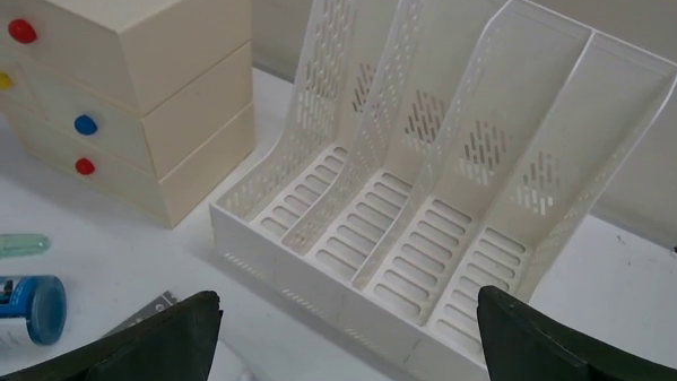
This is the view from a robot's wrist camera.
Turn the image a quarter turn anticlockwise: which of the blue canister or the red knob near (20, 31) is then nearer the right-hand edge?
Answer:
the blue canister
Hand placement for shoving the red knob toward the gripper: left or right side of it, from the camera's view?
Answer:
left
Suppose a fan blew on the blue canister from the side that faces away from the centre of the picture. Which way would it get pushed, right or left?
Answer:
right
